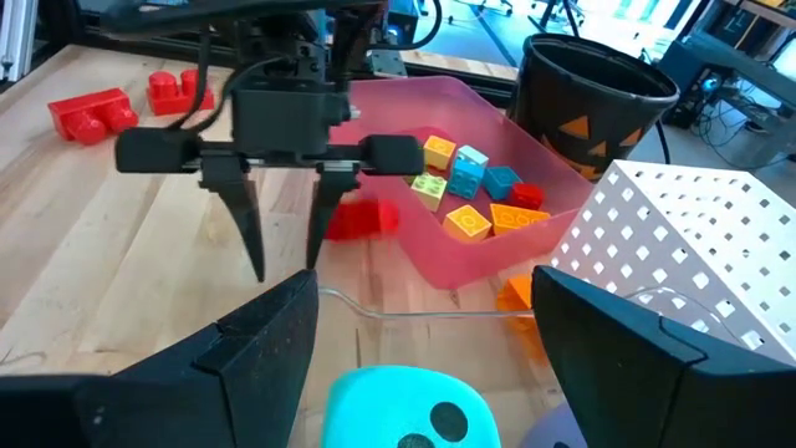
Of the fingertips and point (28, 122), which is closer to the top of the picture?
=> point (28, 122)
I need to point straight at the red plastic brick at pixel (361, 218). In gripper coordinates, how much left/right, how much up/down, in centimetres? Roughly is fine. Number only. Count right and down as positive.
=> -4, 7
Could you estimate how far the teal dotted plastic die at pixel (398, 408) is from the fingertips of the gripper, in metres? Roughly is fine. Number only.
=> 0.10
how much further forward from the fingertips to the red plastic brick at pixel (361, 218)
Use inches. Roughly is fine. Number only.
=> 10
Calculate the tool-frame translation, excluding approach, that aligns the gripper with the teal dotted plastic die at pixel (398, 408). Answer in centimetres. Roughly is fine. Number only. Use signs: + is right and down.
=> -1, 9
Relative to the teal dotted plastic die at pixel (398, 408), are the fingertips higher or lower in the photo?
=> higher
